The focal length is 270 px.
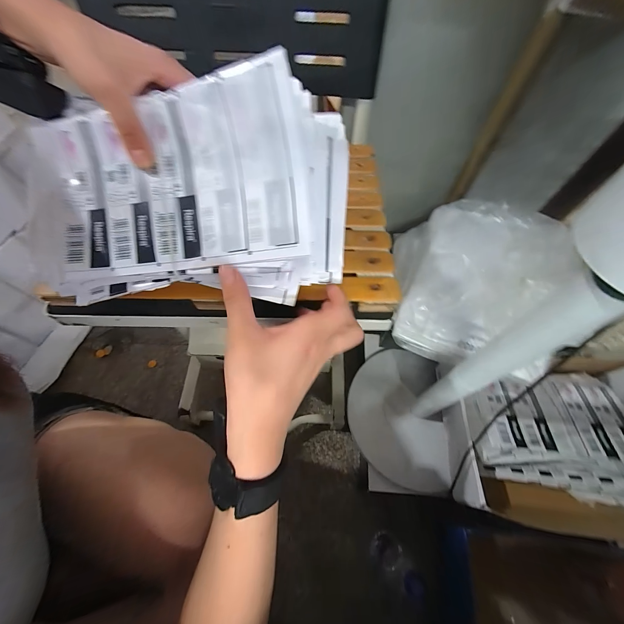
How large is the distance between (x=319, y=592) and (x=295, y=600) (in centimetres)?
5.1

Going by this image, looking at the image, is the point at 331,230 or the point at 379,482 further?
the point at 379,482

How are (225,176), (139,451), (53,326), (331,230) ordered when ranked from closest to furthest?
(225,176) → (331,230) → (139,451) → (53,326)

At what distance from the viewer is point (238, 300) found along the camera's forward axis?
0.21 m

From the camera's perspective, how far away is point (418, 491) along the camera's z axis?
52.3 cm

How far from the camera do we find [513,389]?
19.71 inches

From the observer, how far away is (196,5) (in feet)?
1.11

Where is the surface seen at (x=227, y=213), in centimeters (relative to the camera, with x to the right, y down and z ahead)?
(-7.2, -8.4, 23.3)

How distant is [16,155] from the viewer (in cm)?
61.9

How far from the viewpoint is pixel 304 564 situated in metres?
0.58

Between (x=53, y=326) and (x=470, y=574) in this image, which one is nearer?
(x=470, y=574)

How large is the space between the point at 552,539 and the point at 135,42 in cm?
81.7

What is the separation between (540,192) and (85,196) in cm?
82.8

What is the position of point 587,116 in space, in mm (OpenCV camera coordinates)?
(487, -344, 478)

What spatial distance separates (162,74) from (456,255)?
425mm

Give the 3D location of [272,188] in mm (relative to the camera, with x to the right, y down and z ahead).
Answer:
(-33, -103, 226)

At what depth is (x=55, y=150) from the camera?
0.25m

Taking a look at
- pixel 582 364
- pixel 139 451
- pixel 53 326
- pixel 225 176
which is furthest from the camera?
pixel 53 326

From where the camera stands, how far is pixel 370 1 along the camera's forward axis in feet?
1.10

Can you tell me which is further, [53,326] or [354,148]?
[53,326]

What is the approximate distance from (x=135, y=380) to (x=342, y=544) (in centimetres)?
66.2

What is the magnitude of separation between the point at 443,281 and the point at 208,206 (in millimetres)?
361

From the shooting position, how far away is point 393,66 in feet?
1.39
